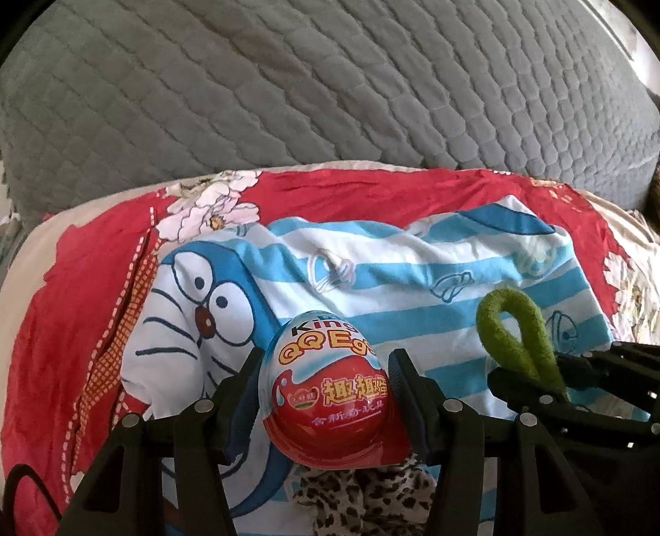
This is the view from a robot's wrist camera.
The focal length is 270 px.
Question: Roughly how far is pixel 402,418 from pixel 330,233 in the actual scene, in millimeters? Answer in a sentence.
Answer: The segment joining pixel 402,418 and pixel 330,233 has a length of 111 mm.

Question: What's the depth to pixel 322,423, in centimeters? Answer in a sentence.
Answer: Measured from the camera, pixel 322,423 is 7.6 cm away.

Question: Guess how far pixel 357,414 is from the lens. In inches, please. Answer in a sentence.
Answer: The range from the camera to pixel 357,414 is 3.0 in.

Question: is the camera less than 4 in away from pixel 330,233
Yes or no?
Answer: No

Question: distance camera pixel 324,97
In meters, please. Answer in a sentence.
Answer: In this image, the depth of pixel 324,97 is roughly 0.289 m.

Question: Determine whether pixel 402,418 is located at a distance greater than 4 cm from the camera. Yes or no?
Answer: Yes

